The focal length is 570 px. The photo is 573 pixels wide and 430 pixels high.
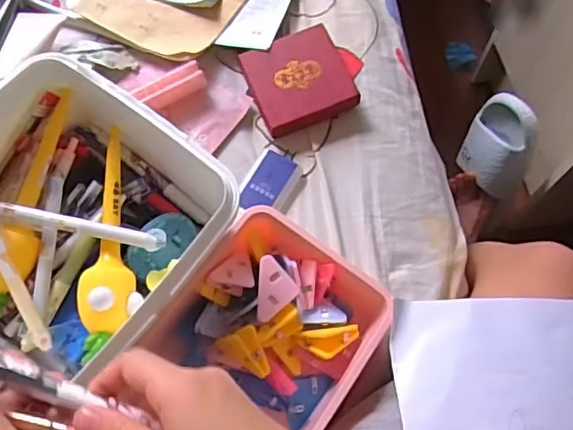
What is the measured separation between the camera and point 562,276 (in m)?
0.484

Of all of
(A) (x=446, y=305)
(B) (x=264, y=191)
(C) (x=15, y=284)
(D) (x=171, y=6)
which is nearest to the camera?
(C) (x=15, y=284)

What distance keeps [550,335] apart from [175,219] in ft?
0.969

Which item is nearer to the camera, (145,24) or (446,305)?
(446,305)

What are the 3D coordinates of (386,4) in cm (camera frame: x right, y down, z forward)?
(10.5, -22.2, 60.5)

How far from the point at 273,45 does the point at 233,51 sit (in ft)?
0.139

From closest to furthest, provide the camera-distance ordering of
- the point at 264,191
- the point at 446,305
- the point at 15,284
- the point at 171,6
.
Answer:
the point at 15,284 → the point at 446,305 → the point at 264,191 → the point at 171,6

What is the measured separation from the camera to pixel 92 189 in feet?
1.480

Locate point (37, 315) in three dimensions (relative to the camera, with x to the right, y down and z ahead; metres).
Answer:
(-0.179, 0.072, 0.400)

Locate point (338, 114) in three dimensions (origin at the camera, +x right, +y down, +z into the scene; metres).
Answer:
(0.049, -0.094, 0.535)

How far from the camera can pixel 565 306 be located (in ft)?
1.447

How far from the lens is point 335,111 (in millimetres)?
529

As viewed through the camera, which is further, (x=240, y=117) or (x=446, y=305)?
(x=240, y=117)

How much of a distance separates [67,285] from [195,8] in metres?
0.297

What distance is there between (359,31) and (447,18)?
84.6 cm

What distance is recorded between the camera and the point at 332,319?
1.488ft

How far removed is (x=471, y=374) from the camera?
408 millimetres

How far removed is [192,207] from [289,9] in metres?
0.237

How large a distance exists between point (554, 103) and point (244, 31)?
554 millimetres

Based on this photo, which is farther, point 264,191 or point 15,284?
point 264,191

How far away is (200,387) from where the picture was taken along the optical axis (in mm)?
251

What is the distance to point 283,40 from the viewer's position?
1.767 feet

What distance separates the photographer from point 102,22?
54.9 cm
